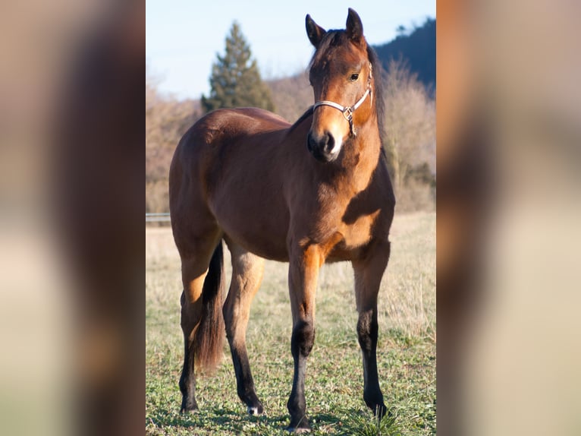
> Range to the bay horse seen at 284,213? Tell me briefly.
4.46 metres, roughly.
